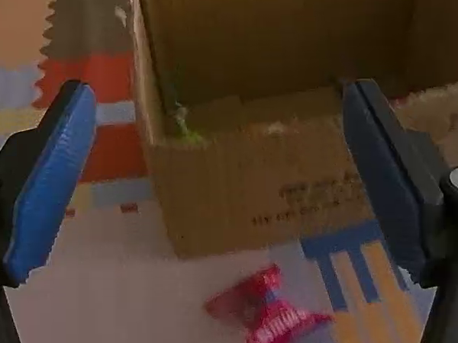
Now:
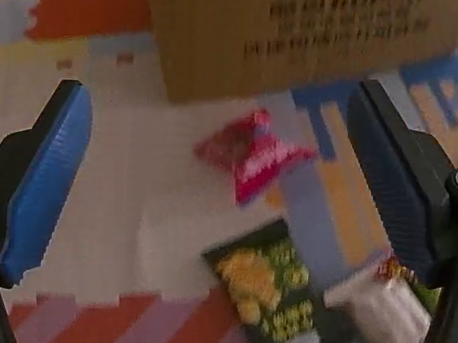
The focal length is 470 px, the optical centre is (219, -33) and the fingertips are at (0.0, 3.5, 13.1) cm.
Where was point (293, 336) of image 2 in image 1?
out of view
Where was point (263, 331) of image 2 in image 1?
out of view
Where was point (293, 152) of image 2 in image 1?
[305, 318]
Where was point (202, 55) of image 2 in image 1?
[210, 225]
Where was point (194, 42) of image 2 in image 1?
[201, 220]
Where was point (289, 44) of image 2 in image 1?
[299, 212]
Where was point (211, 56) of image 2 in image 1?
[218, 226]
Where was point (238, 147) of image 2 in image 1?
[249, 311]
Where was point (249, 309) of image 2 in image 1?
out of view
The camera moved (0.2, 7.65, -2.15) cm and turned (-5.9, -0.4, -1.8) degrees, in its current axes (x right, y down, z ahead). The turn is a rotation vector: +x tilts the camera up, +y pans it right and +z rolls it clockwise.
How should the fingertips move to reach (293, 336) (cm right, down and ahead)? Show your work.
Same point in image 1: out of view, so can't triangulate
Depth ≈ 18.7 cm
Right of the camera ≈ 3.9 cm
Down from the camera ≈ 19.3 cm
From the fingertips = (right, down, depth) − fingertips = (3.9, 19.3, 18.7) − (0.0, 3.5, 13.1) = (3.9, 15.8, 5.6) cm
Would closing now pinch that exact spot? no
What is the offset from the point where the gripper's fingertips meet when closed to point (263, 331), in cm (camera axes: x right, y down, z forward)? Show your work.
Same point in image 1: out of view, so can't triangulate
Depth ≈ 19.1 cm
Right of the camera ≈ 2.3 cm
Down from the camera ≈ 19.1 cm
From the fingertips = (right, down, depth) − fingertips = (2.3, 19.1, 19.1) − (0.0, 3.5, 13.1) = (2.3, 15.6, 6.0) cm
Would closing now pinch that exact spot? no
